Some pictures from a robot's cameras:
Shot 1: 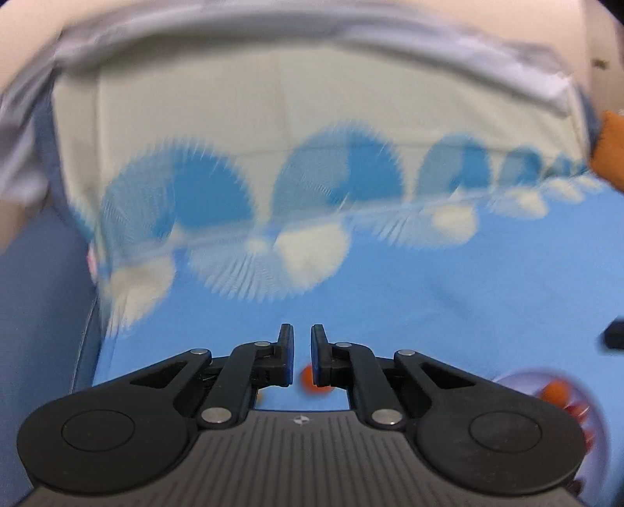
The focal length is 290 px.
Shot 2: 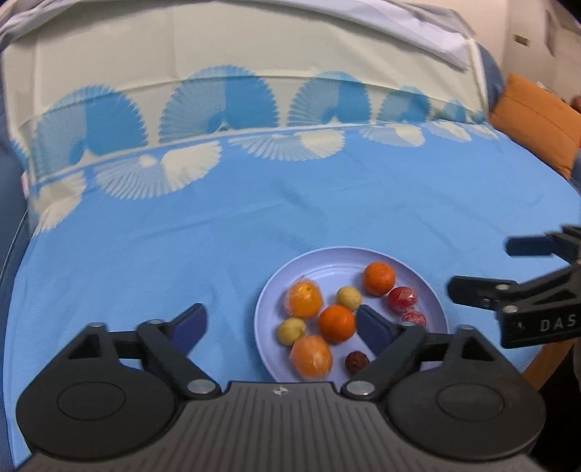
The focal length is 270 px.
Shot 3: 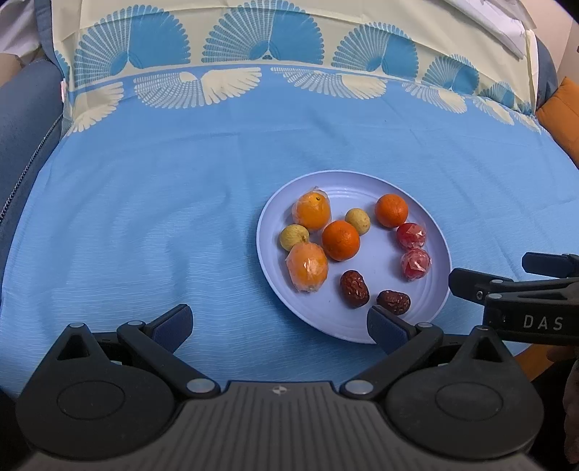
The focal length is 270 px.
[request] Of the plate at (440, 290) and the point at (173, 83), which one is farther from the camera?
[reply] the point at (173, 83)
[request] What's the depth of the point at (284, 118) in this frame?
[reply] 40.6 cm
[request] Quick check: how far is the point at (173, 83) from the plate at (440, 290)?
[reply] 58.2 cm
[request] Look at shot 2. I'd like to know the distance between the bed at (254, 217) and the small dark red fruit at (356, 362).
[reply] 24.9 cm
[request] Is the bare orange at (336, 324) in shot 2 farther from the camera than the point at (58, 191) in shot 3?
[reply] no
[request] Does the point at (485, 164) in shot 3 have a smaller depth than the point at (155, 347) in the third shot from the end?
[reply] no
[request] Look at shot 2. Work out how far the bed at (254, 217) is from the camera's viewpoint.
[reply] 39.1 cm
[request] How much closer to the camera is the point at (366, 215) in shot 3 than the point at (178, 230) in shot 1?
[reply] 17.1 cm
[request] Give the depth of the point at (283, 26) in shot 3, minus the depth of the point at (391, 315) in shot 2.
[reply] 18.1 cm
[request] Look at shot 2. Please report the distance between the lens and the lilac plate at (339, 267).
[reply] 31.4 cm
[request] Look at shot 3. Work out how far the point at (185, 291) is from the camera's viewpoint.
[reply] 23.0 cm
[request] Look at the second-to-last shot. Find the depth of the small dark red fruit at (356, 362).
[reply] 22.0 cm
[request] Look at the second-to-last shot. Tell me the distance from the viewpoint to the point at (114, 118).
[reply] 42.5 cm
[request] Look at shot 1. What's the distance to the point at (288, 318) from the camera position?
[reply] 37.0 cm
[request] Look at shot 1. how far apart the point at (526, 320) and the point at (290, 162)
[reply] 44.3 cm
